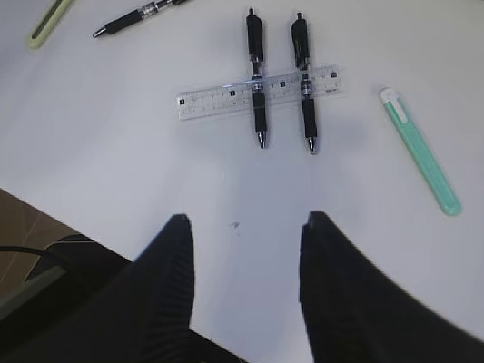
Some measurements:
I need to move sideways to line up with the ruler at x=233, y=98, and the move is 0.4cm left.
The along-axis distance from the fingertips to the ruler at x=233, y=98 works out to 31.4cm.
